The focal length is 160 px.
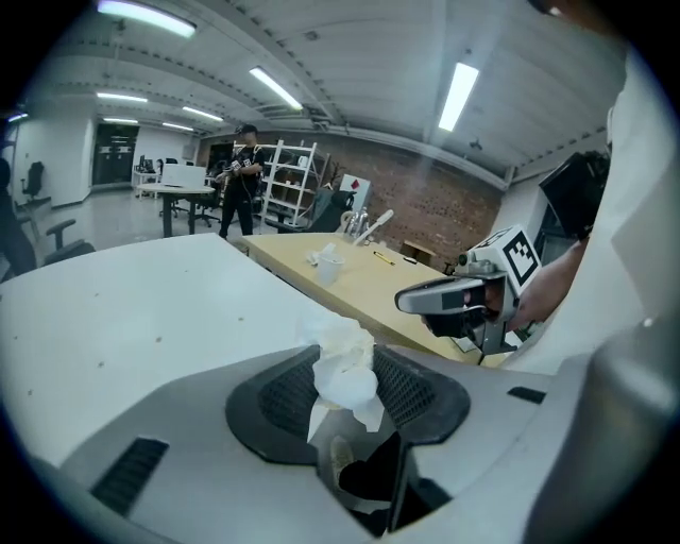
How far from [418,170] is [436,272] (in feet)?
8.983

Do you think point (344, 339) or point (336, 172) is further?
point (336, 172)

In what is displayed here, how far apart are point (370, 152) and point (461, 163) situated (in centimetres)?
183.8

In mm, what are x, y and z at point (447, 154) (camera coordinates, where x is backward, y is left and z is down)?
(-2240, -1882, -2089)

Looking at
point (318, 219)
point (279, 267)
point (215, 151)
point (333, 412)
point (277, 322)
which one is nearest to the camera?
point (333, 412)

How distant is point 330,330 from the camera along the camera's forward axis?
10.8 cm

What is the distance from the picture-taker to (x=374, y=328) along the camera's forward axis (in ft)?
1.188

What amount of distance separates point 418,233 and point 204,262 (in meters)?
3.406

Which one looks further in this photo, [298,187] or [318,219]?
[298,187]

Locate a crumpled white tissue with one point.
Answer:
[345, 366]

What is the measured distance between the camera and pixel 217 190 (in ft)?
7.282

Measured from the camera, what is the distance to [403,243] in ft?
10.490

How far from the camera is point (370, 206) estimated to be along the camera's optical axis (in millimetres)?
3285

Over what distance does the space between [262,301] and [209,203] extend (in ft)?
10.279

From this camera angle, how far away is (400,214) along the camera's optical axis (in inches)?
122.50

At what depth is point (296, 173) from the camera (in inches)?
133.68

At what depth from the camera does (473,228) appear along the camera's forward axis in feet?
8.637

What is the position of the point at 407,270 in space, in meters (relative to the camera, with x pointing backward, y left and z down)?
(-0.844, -0.347, 0.005)
